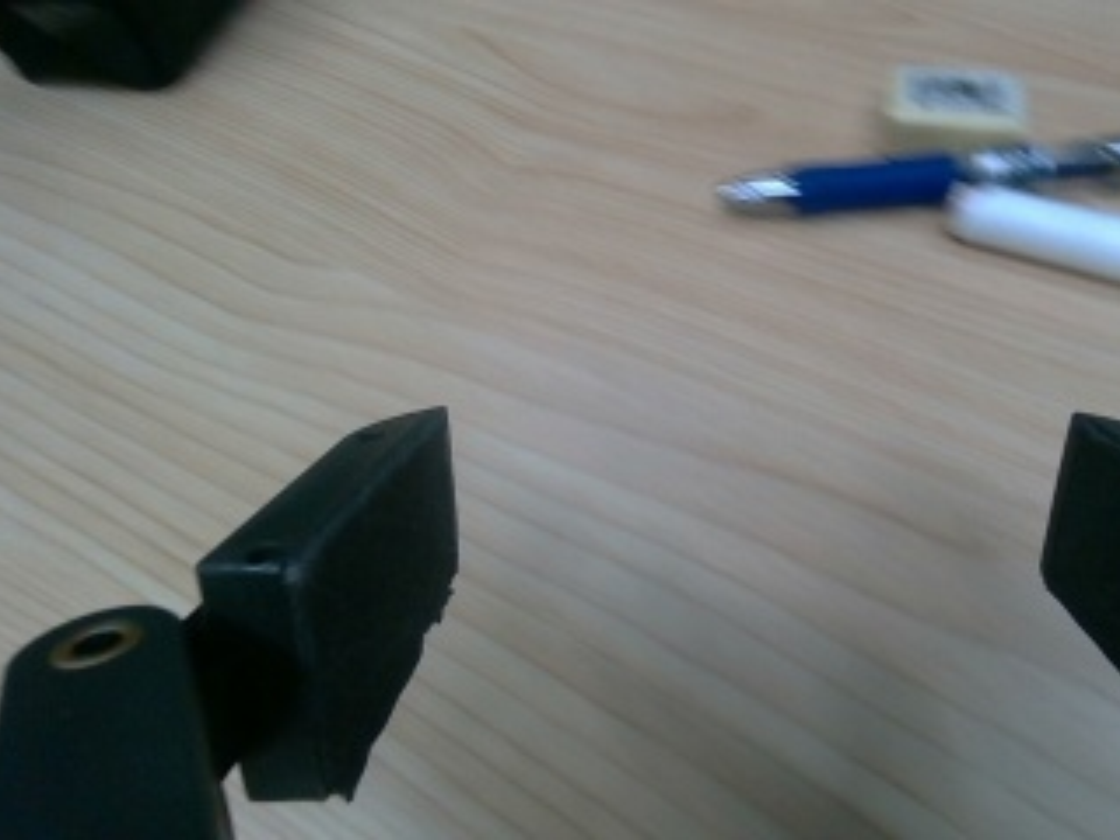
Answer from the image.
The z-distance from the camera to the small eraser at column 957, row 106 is 18.3 centimeters.
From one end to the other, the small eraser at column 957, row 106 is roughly 3.5 centimeters.
